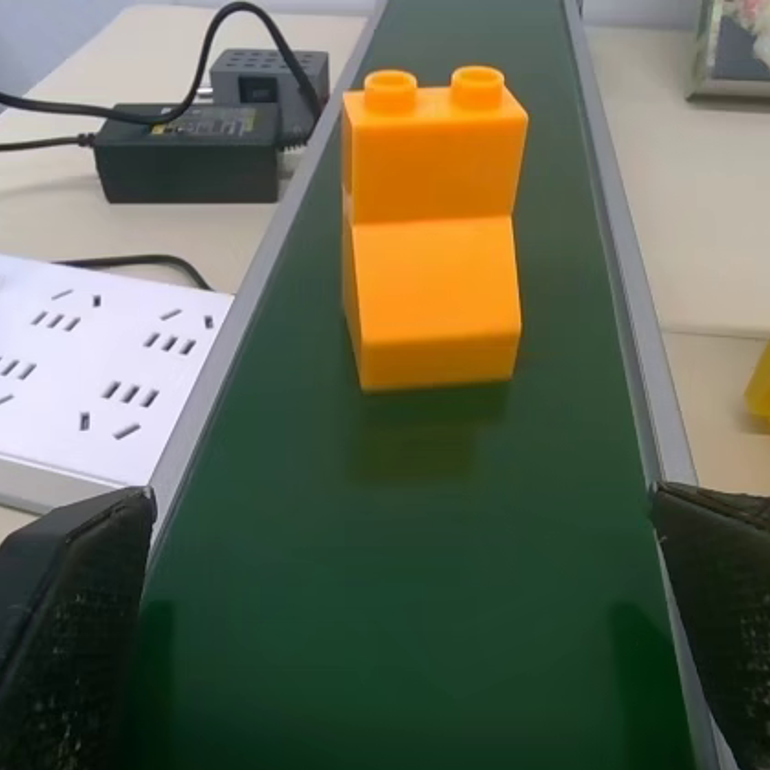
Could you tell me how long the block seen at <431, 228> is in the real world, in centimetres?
5.4 cm
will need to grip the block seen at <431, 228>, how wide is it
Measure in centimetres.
3.2 cm
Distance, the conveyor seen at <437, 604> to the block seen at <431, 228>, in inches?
2.8 in
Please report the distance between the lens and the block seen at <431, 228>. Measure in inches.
5.3 in
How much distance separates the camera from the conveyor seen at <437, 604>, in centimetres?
10.6 cm
